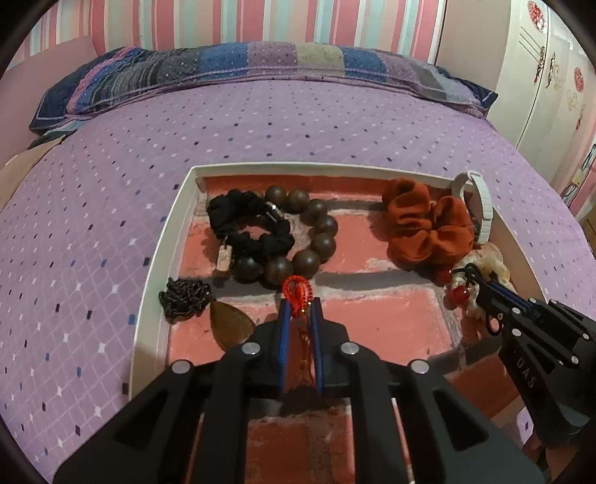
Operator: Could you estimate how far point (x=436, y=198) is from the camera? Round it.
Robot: 23 cm
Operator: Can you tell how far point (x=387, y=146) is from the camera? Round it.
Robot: 31 cm
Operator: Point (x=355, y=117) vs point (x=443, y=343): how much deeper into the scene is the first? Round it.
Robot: 26 cm
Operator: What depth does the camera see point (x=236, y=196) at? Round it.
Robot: 16 cm
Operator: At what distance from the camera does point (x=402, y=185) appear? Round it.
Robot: 17 cm
